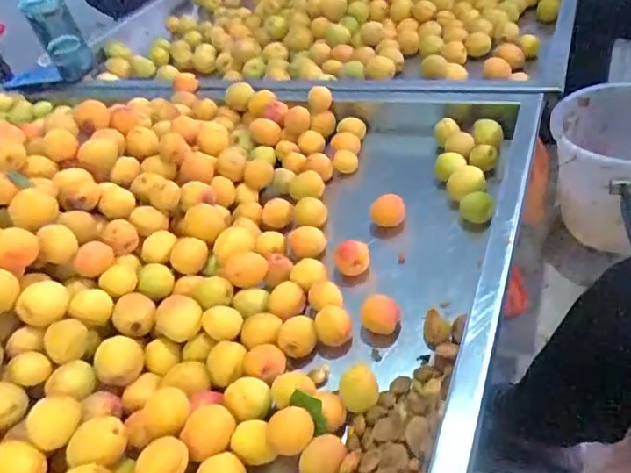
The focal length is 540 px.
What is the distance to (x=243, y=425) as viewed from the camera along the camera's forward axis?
466 mm

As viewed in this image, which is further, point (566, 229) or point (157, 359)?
point (566, 229)

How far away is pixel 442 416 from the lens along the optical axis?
426 mm

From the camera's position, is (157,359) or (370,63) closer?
(157,359)

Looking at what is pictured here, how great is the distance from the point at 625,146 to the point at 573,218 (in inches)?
6.69

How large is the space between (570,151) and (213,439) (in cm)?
71.5

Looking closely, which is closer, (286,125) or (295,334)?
(295,334)

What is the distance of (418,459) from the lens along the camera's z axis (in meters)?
0.409

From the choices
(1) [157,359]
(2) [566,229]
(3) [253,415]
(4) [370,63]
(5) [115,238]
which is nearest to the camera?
(3) [253,415]

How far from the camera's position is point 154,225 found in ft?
2.083

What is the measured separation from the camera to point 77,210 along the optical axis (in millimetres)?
614

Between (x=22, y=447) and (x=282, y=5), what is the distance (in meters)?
0.952

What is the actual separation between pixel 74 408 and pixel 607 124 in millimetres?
951

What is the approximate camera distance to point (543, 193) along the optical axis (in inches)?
41.40

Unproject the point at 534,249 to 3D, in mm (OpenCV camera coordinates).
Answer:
(434, 27, 1014)

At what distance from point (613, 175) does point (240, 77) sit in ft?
2.142

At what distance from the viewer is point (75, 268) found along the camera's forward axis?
58.3 cm

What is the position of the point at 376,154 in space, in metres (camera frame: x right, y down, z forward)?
(0.090, -0.117, 0.757)

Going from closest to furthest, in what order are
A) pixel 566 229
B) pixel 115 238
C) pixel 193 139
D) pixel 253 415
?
pixel 253 415 → pixel 115 238 → pixel 193 139 → pixel 566 229

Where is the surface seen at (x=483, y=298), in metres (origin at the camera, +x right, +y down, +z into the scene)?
(0.153, 0.057, 0.476)

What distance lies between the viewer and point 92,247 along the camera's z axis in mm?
590

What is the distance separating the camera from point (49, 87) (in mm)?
1059

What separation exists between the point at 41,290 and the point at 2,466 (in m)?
0.156
